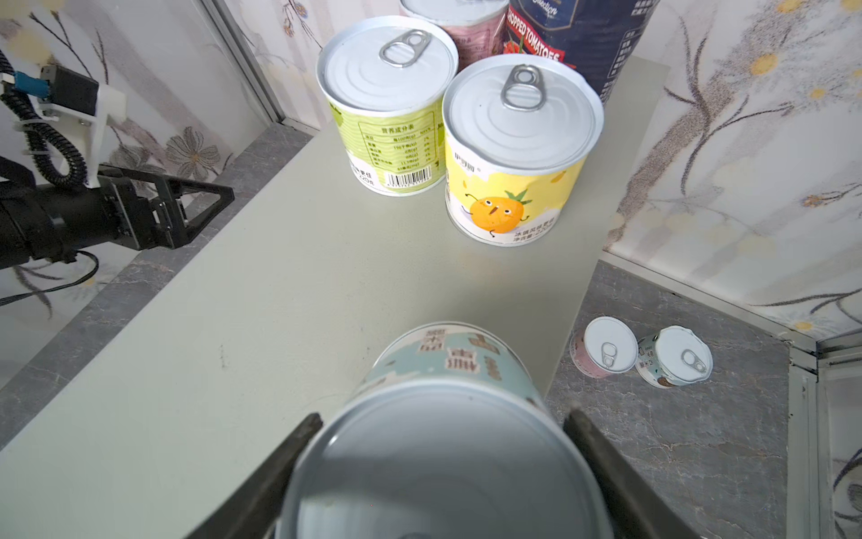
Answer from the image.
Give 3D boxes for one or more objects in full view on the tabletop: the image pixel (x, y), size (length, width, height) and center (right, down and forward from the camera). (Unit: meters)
yellow can: [521, 130]; [0.075, 0.072, 0.061]; [0.043, -0.058, 0.167] m

